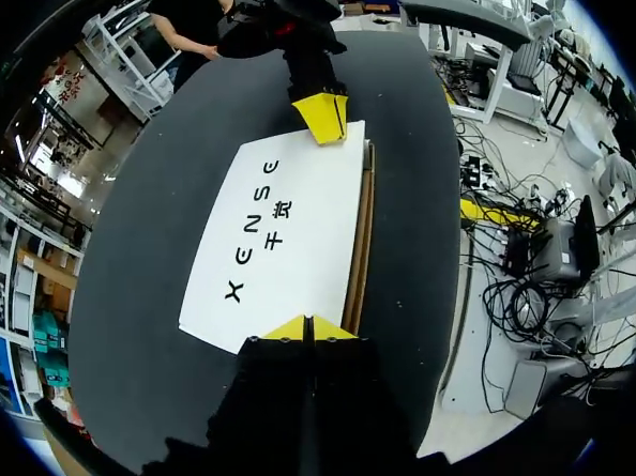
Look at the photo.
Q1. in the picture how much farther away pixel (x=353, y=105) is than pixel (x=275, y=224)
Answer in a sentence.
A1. The camera's distance to pixel (x=353, y=105) is greater than its distance to pixel (x=275, y=224) by 0.113 meters.

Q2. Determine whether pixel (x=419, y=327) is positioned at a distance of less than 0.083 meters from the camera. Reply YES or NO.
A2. NO.

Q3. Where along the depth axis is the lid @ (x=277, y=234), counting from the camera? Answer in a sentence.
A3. From the look of it, the lid @ (x=277, y=234) is 0.147 meters from the camera.

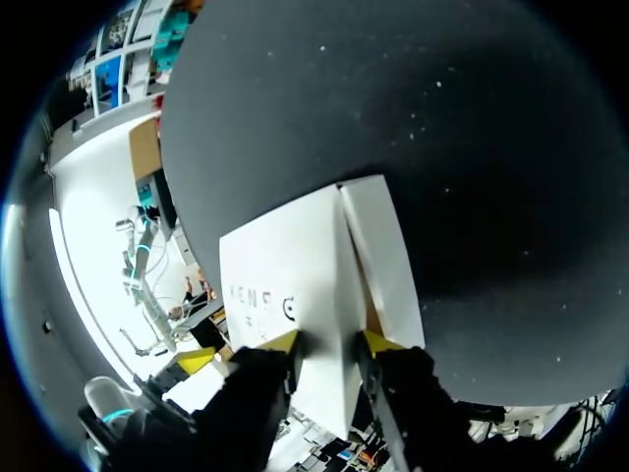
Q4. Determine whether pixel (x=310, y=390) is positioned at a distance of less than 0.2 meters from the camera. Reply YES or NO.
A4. YES.

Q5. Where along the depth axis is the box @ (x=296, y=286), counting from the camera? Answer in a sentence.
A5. From the look of it, the box @ (x=296, y=286) is 0.111 meters from the camera.

